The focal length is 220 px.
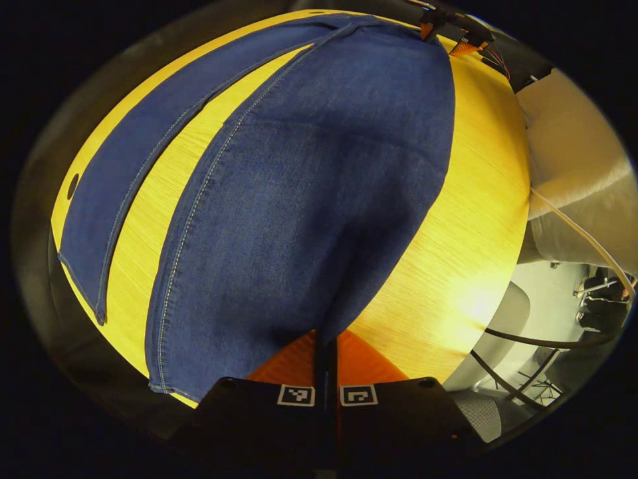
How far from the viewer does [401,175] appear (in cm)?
14.5

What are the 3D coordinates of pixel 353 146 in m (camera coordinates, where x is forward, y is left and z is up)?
(0.150, -0.027, 0.083)

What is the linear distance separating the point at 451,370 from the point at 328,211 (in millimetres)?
195

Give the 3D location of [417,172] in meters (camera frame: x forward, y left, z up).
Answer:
(0.145, -0.075, 0.059)

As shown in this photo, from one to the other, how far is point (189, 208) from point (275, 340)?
0.132 m

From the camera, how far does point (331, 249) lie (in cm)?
14.1

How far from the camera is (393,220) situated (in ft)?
0.463

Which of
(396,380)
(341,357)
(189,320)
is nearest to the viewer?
(396,380)

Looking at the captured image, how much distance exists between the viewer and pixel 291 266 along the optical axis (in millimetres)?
139

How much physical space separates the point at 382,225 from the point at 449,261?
6.3 centimetres

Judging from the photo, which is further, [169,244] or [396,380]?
[169,244]

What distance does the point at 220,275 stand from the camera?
13.8 centimetres

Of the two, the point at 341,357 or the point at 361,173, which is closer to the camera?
the point at 341,357

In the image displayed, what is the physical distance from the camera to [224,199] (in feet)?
0.479

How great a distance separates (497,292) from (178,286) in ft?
0.890

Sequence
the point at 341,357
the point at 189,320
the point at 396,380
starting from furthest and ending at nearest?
the point at 189,320
the point at 341,357
the point at 396,380

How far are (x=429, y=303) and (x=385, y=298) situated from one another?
0.119ft

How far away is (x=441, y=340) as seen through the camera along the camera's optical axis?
133mm

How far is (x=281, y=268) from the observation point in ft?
0.456

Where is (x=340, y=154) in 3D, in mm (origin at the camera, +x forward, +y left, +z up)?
(149, -16, 74)

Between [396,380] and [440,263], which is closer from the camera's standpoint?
[396,380]

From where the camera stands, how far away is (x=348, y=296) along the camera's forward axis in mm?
135

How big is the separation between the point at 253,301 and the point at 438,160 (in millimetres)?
192
